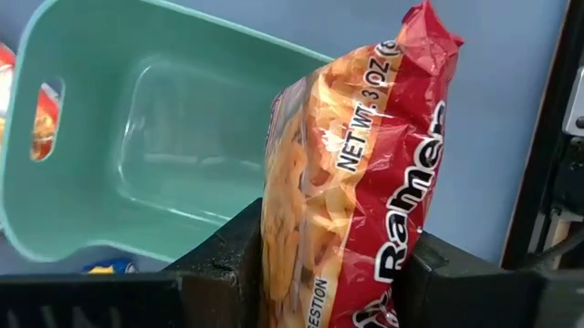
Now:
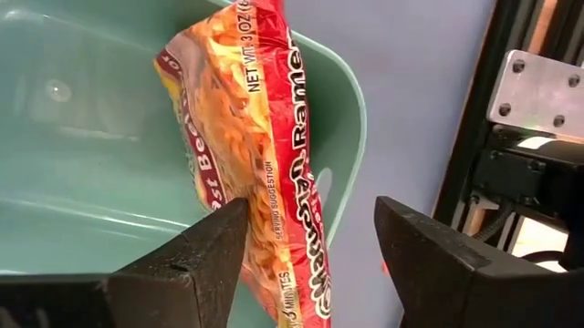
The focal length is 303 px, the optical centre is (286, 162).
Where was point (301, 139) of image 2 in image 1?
moved
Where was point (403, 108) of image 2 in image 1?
[473, 126]
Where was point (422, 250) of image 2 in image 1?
on the gripper
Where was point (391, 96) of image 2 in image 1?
[461, 115]
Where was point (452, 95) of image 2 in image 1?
[523, 110]
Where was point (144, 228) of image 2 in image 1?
hidden
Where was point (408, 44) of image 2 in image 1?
[475, 67]
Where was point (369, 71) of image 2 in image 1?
hidden
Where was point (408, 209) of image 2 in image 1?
on the gripper
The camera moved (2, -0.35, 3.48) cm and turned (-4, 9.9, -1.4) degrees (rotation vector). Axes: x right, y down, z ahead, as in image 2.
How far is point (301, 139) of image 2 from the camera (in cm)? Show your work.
In image 1: it moved, so can't triangulate
Estimated depth ≈ 10.2 cm
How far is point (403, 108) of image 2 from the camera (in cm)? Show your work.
In image 1: (473, 126)
Lens distortion: small
Corrected for the turn = (473, 126) rotated by (4, -9.9, 1.4) degrees = (409, 112)
Parallax in x = 409 − 403 = 6 px, too small to triangulate
Estimated depth ≈ 22.3 cm
